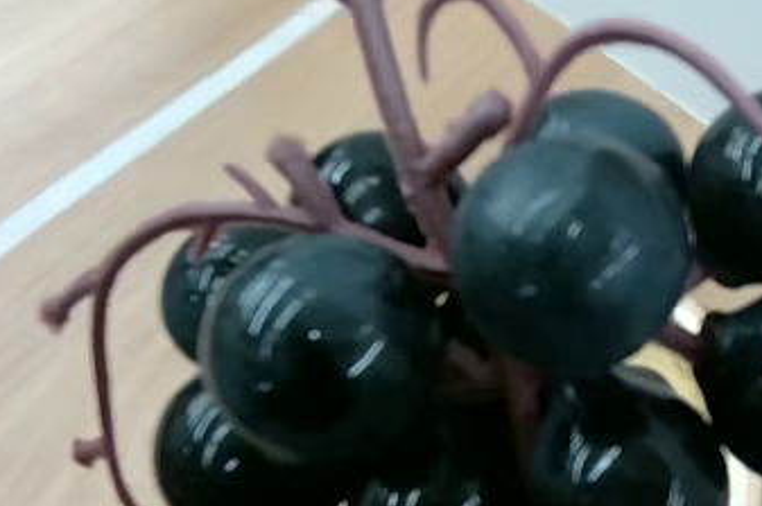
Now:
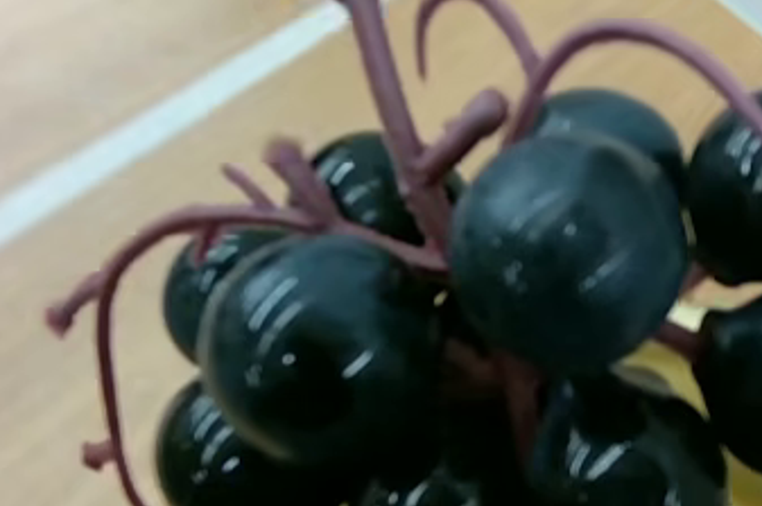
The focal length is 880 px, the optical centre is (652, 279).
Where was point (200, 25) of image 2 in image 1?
[172, 59]
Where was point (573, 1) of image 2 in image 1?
[448, 27]
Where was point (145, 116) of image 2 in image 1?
[139, 126]
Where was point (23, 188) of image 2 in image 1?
[57, 182]
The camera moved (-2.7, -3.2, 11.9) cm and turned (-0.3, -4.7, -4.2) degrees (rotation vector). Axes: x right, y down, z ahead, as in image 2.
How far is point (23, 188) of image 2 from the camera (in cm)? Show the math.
Same point in image 1: (57, 182)
Lens distortion: too large to triangulate
Depth by eye ≈ 25.1 cm
